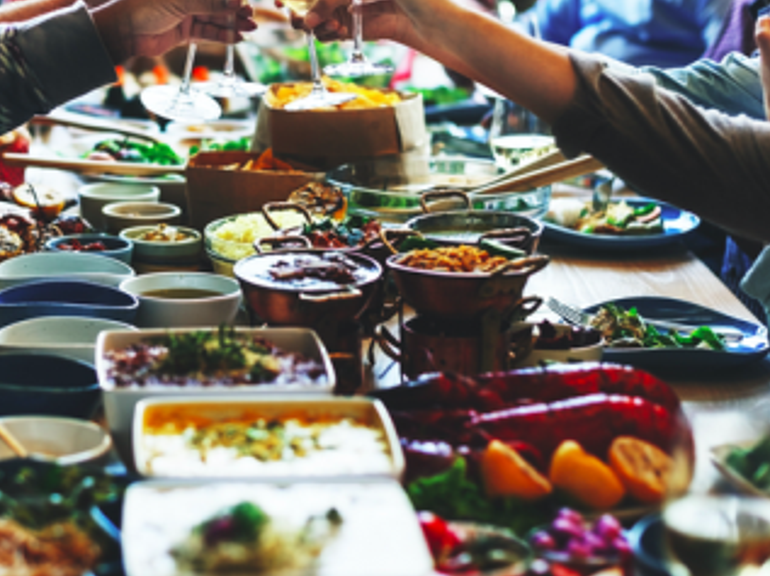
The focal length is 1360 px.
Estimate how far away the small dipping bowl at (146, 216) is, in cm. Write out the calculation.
Edges: (103, 219), (179, 208)
Actual span ≈ 13.1 cm
Span in pixels = √((179 − 103)² + (219 − 208)²) = 77 px
Distance from the camera = focal length × actual span ÷ span in pixels = 1360 × 13.1 ÷ 77 = 231.4 cm
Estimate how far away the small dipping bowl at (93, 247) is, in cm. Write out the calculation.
Edges: (47, 241), (132, 254)
Actual span ≈ 13.5 cm
Span in pixels = √((132 − 47)² + (254 − 241)²) = 86 px
Distance from the camera = focal length × actual span ÷ span in pixels = 1360 × 13.5 ÷ 86 = 213.5 cm
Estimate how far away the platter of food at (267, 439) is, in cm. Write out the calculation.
Edges: (132, 437), (399, 439)
Actual span ≈ 24.4 cm
Span in pixels = √((399 − 132)² + (439 − 437)²) = 267 px
Distance from the camera = focal length × actual span ÷ span in pixels = 1360 × 24.4 ÷ 267 = 124.3 cm
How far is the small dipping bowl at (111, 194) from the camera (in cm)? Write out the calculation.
Edges: (79, 199), (159, 199)
Actual span ≈ 14.2 cm
Span in pixels = 159 − 79 = 80 px
Distance from the camera = focal length × actual span ÷ span in pixels = 1360 × 14.2 ÷ 80 = 241.4 cm
